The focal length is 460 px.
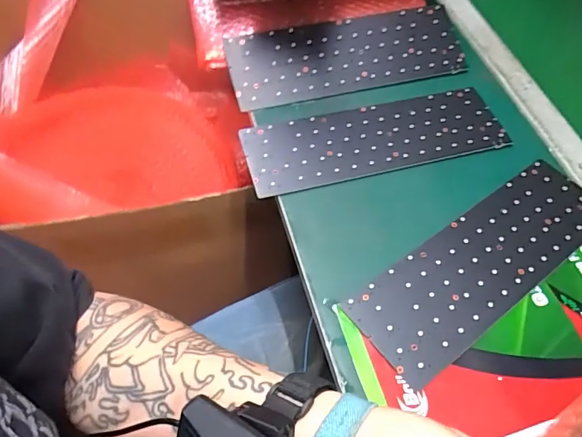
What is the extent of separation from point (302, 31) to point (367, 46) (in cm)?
8.0

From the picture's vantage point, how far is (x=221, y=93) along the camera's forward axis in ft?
3.814

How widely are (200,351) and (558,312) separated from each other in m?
0.305

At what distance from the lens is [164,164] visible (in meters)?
0.913

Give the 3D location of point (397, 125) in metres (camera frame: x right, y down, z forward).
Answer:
(0.119, -0.102, 0.506)

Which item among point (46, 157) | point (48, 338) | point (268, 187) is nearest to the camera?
point (48, 338)

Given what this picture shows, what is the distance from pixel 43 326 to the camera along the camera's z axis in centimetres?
27.0

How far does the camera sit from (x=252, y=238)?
2.368ft

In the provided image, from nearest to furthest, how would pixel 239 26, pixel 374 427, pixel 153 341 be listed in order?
pixel 374 427, pixel 153 341, pixel 239 26

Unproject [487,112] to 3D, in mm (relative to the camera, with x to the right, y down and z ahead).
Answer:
(225, -121, 517)

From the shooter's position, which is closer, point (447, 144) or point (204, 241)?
point (447, 144)

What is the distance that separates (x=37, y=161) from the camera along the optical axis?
2.836 ft

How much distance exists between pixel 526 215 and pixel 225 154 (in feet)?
2.008

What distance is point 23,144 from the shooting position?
2.883 ft

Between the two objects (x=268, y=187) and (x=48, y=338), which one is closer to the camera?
(x=48, y=338)

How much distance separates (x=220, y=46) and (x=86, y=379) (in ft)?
1.279

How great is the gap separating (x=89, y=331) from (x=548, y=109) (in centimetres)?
53.2

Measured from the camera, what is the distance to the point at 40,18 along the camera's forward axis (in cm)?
90.9

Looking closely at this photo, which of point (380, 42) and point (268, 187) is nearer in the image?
point (268, 187)

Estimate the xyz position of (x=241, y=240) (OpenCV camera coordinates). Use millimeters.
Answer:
(-77, 36, 728)

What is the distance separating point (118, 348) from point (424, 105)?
0.409m

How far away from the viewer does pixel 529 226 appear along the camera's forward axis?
0.429 meters

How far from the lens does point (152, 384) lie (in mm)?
286
